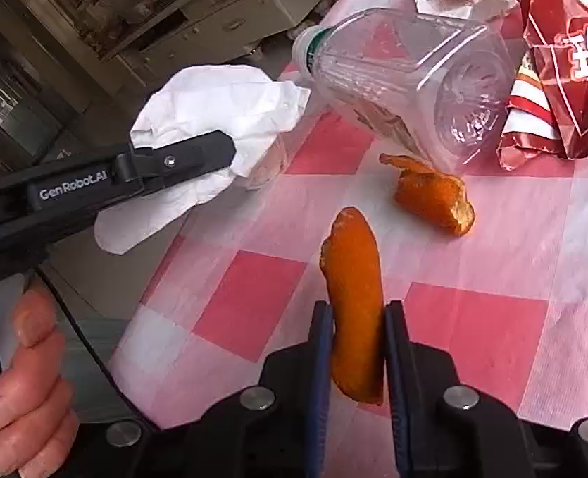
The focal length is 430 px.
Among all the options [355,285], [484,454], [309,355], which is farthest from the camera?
[355,285]

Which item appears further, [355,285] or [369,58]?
[369,58]

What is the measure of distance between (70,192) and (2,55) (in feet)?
15.608

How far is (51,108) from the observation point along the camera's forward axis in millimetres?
3913

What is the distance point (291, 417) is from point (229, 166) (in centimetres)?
14.6

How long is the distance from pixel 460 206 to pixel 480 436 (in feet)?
0.352

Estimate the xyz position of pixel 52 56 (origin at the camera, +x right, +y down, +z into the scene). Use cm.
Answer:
(-250.0, -173.8, 359.2)

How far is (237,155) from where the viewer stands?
0.671 feet

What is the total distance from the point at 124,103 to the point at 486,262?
10.397 feet

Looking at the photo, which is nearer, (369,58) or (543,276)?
(543,276)

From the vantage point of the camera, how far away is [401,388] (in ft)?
0.276

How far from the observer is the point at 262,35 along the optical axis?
1.515 m

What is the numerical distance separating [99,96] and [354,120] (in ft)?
13.428

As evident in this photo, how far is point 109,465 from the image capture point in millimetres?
61

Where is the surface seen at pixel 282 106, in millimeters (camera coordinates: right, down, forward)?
(-7, -64, 205)

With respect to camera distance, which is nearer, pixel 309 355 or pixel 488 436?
pixel 488 436

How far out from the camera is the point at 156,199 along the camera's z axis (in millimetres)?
185

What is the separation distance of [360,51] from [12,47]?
4706mm

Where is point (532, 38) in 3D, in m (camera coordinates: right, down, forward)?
(0.103, -0.089, 0.155)

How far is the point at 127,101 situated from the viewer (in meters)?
2.838

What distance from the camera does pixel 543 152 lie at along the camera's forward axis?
0.156 meters

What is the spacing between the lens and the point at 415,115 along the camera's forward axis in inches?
6.11

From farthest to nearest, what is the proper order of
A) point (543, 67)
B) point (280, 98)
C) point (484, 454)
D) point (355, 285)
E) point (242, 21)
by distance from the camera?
1. point (242, 21)
2. point (280, 98)
3. point (543, 67)
4. point (355, 285)
5. point (484, 454)
